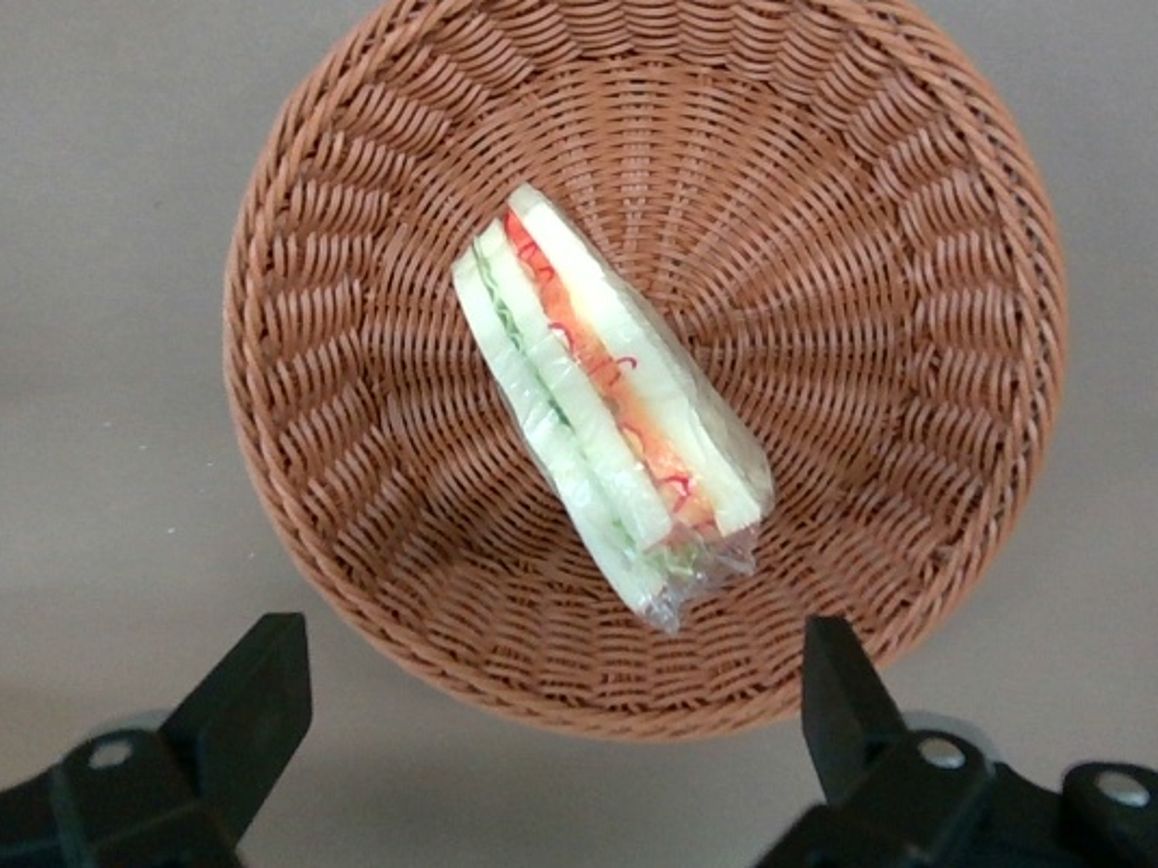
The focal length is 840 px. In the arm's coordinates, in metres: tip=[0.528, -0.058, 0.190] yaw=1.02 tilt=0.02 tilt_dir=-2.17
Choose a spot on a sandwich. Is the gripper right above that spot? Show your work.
Sandwich: at (609, 405)
Spot straight below the gripper: (585, 499)
Gap right in the picture: about 0.007 m
Gap up in the picture: about 0.024 m
Picture right, in the arm's axes = (cos(yaw), sin(yaw)) = (cos(1.02), sin(1.02)) = (0.523, 0.852)
Picture up, in the arm's axes = (-sin(yaw), cos(yaw)) = (-0.852, 0.523)
Move = gap right * picture right + gap up * picture up = 0.007 * (0.523, 0.852) + 0.024 * (-0.852, 0.523) = (-0.017, 0.019) m
Target = tip + move = (0.528, -0.058) + (-0.017, 0.019) = (0.511, -0.039) m
Distance to move = sqrt((-0.017)^2 + 0.019^2) = 0.025 m
Lined up (within 0.02 m)? 0.025 >= 0.02, so no
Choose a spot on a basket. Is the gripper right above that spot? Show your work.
Basket: at (882, 217)
Spot straight below the gripper: (585, 499)
Gap right in the picture: about 0.110 m
Gap up in the picture: about 0.079 m
Picture right, in the arm's axes = (cos(yaw), sin(yaw)) = (cos(1.02), sin(1.02)) = (0.523, 0.852)
Picture up, in the arm's axes = (-sin(yaw), cos(yaw)) = (-0.852, 0.523)
Move = gap right * picture right + gap up * picture up = 0.110 * (0.523, 0.852) + 0.079 * (-0.852, 0.523) = (-0.010, 0.135) m
Target = tip + move = (0.528, -0.058) + (-0.010, 0.135) = (0.518, 0.077) m
Distance to move = sqrt((-0.010)^2 + 0.135^2) = 0.135 m
Lined up (within 0.02 m)? 0.135 >= 0.02, so no
